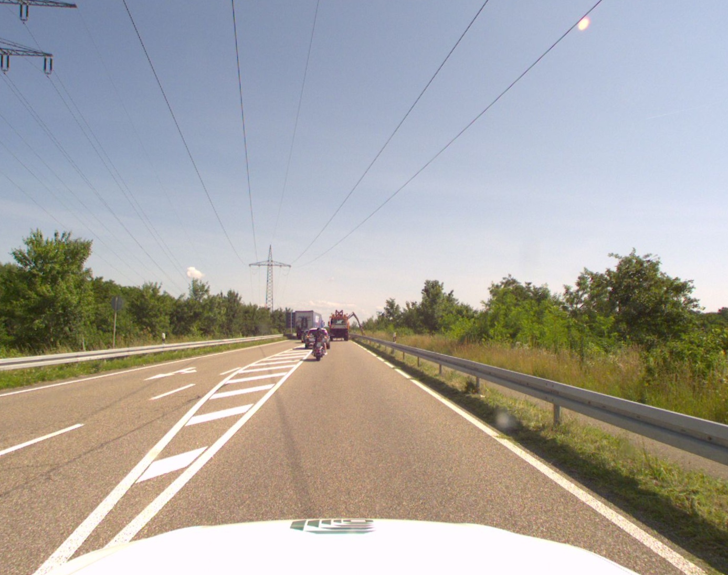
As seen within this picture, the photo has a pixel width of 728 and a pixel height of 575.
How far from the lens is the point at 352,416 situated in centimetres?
846

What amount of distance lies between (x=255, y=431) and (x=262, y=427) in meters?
0.32

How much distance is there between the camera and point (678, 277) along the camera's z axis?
83.1 ft

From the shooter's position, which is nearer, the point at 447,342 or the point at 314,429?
the point at 314,429

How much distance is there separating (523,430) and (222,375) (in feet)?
37.5

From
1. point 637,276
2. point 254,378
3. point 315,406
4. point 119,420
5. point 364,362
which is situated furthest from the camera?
point 637,276

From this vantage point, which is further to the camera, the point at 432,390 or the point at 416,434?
the point at 432,390

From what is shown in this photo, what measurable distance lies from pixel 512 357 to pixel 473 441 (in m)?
12.2

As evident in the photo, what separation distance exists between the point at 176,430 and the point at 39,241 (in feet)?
65.2

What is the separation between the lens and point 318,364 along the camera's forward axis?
20549mm

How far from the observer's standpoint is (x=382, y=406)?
9664mm

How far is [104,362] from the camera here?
17145mm

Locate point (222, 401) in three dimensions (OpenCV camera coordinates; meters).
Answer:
(-3.04, 2.39, 10.42)

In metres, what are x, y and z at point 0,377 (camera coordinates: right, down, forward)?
(-9.44, 2.30, 12.33)

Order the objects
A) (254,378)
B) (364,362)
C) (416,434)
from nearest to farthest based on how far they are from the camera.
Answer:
1. (416,434)
2. (254,378)
3. (364,362)

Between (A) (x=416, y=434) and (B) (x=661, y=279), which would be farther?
(B) (x=661, y=279)

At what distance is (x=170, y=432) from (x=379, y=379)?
817 centimetres

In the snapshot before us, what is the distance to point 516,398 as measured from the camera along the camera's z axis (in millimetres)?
10881

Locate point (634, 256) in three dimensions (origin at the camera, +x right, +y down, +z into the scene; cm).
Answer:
(1457, -157, 2919)

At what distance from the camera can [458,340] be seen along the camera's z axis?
93.2 feet

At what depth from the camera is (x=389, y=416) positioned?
8536mm

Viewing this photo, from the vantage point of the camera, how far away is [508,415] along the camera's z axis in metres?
8.15

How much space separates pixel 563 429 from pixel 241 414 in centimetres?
519
